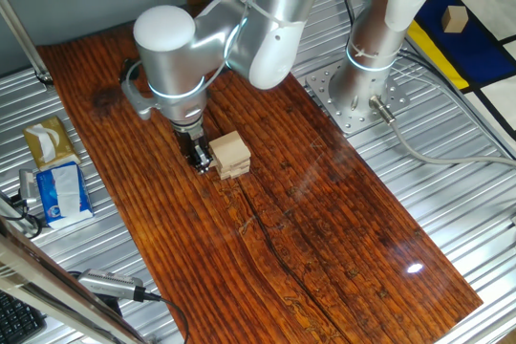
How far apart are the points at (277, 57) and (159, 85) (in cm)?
20.8
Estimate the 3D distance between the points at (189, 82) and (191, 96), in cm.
3.8
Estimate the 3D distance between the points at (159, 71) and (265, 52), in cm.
17.5
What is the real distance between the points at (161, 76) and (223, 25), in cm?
13.0
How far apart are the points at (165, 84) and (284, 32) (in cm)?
21.7
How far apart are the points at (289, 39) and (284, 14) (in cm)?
4.1
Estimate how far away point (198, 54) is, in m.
0.715
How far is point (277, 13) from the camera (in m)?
0.663
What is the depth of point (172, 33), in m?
0.654
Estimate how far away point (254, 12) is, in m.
0.683
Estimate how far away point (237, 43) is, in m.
0.709
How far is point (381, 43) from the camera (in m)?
0.999
